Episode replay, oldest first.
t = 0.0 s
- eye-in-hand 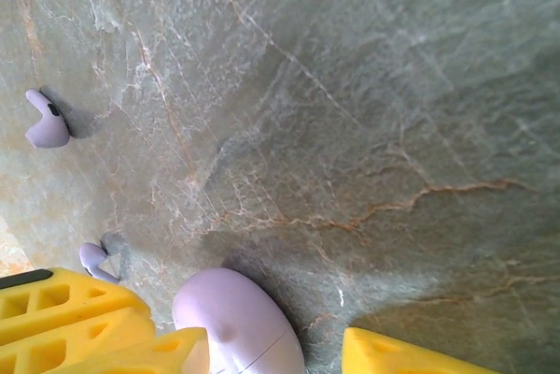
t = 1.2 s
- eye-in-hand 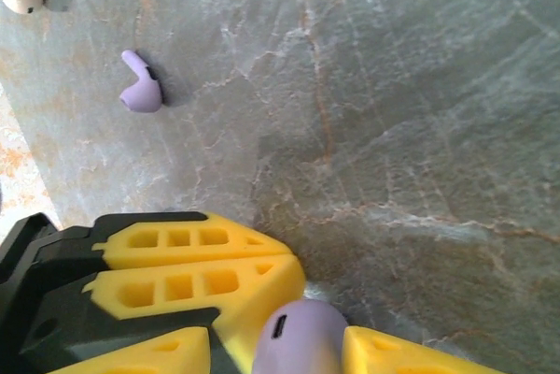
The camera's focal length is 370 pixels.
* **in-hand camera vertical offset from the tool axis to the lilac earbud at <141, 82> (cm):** 5.2 up
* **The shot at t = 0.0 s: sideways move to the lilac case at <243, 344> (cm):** 0.9 left
